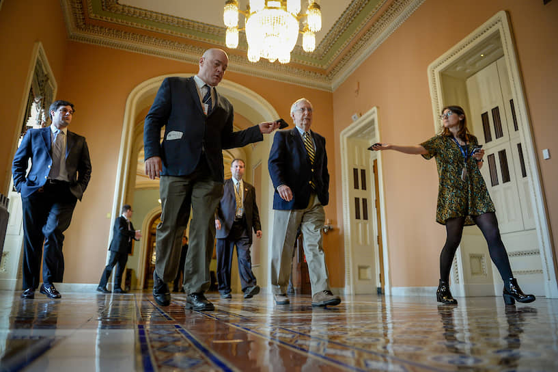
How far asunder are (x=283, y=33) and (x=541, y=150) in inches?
114

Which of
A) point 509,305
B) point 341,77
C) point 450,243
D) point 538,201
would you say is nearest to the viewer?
point 509,305

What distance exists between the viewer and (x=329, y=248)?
6.12 meters

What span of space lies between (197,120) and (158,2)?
451 cm

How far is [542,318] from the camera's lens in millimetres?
1134

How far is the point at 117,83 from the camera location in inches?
224

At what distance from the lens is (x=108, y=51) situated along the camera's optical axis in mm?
5785

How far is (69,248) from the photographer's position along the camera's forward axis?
488 centimetres

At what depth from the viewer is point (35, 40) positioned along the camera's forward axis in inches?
164

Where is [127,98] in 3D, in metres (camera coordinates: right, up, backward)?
(-2.36, 1.37, -5.66)

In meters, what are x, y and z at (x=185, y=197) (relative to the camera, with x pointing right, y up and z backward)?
(-0.47, -0.06, -1.82)

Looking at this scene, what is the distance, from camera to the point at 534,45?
3.22m

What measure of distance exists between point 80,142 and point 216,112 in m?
1.50

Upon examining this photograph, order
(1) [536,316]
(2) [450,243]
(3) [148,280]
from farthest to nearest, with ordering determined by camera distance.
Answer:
(3) [148,280], (2) [450,243], (1) [536,316]

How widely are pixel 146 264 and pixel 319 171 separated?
13807 millimetres

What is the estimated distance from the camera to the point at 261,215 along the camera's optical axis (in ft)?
23.1

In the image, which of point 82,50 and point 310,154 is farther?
point 82,50

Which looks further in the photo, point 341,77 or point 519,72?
point 341,77

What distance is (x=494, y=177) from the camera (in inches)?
163

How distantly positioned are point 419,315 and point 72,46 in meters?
6.26

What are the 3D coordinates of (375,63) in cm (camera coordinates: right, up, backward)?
(150, 190, -568)

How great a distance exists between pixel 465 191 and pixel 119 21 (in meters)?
5.64
